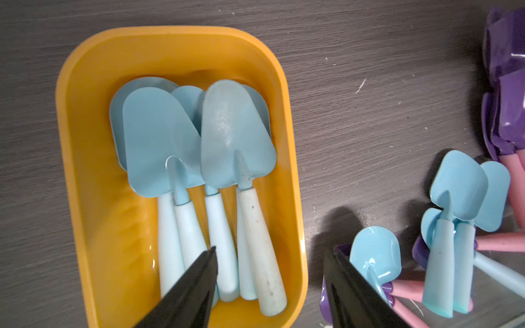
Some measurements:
> Which side should I shove the pale shovel handle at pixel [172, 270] from, right or left, so it slides out of the frame across the more distant side edge?
left
> From the camera's perspective, if the gripper moves sideways to knock the pale shovel handle aside, is the gripper side farthest from the pale shovel handle its left or right?
right
